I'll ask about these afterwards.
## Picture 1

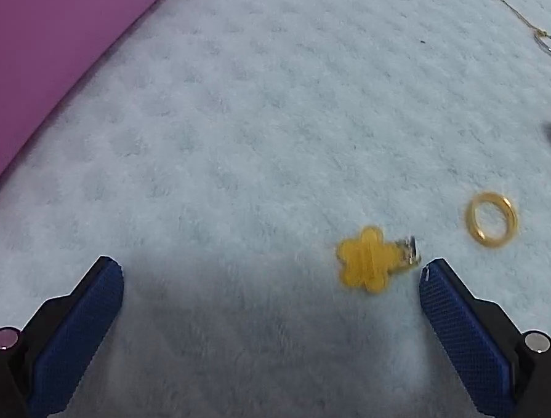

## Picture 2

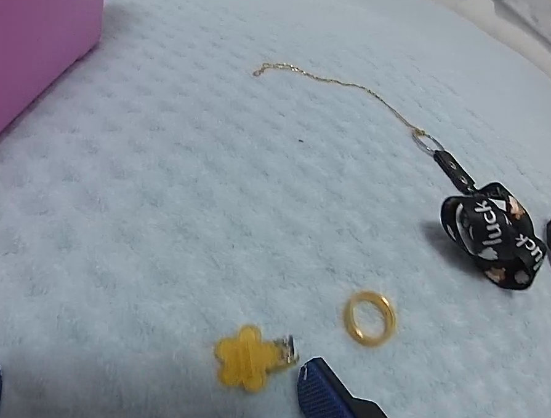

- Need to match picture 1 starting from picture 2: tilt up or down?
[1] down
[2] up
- 1
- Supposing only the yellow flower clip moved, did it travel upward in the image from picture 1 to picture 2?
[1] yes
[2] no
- 2
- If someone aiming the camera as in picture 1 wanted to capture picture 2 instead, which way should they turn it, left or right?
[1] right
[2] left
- 1
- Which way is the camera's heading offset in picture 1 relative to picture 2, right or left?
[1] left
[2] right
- 1
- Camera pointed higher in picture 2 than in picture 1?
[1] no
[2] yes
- 2
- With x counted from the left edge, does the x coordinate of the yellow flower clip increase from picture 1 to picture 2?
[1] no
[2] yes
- 1
